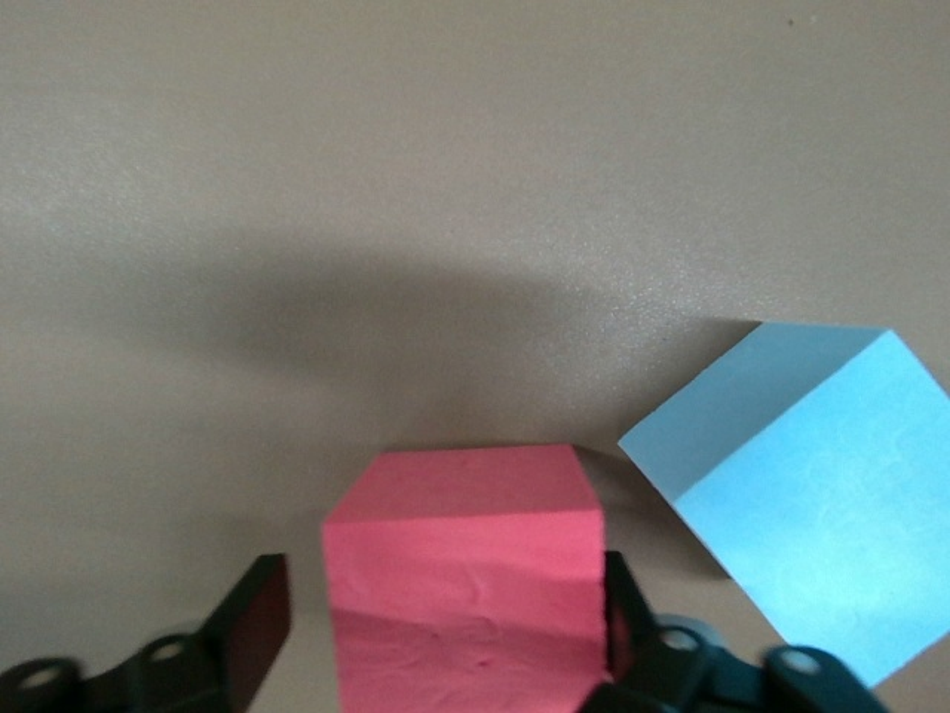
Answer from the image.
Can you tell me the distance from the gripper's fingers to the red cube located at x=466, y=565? 5 centimeters
